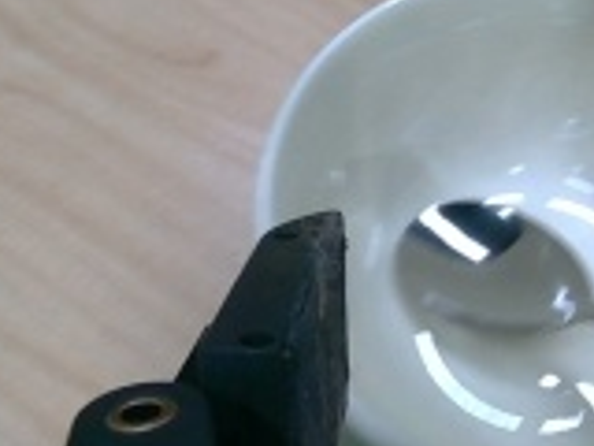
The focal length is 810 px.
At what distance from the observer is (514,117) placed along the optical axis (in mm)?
205

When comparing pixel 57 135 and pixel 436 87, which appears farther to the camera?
pixel 57 135

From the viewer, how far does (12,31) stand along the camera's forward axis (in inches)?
10.98

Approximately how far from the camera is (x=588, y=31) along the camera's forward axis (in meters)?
0.185

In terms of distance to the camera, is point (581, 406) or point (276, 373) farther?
point (581, 406)

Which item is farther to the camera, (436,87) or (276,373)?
(436,87)

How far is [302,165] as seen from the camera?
168 mm

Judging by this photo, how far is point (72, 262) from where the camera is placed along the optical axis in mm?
233

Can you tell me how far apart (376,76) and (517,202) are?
0.181 feet

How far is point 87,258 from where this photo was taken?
0.233 m

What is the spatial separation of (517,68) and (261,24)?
10.3 centimetres

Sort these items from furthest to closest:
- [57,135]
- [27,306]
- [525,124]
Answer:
[57,135] > [27,306] > [525,124]

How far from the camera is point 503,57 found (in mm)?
193

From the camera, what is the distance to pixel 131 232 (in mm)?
236

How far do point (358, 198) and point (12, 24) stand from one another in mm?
148

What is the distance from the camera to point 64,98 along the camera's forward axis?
26.3cm

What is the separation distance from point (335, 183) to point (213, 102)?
85 millimetres

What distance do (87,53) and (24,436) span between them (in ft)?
0.401

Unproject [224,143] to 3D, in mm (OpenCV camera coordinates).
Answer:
(-20, -24, 248)

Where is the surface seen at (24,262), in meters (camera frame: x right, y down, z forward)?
(-0.073, 0.011, 0.235)

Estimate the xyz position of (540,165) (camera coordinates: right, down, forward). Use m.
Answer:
(0.066, -0.016, 0.210)

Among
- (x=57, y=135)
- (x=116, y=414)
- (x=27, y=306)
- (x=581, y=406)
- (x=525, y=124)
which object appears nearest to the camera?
(x=116, y=414)

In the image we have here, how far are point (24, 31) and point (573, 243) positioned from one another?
0.616 feet
